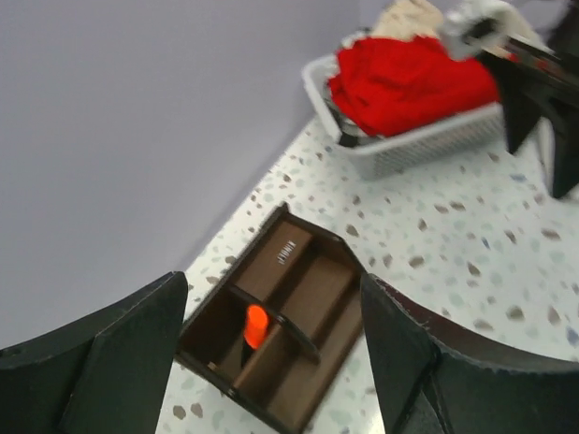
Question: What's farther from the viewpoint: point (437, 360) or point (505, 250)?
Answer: point (505, 250)

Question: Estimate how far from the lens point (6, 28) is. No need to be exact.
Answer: approx. 31 centimeters

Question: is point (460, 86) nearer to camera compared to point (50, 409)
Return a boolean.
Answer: false

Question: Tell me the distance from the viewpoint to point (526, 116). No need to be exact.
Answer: approx. 37 centimeters

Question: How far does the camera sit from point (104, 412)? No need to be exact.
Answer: approx. 8 centimeters

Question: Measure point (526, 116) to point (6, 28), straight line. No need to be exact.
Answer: approx. 49 centimeters

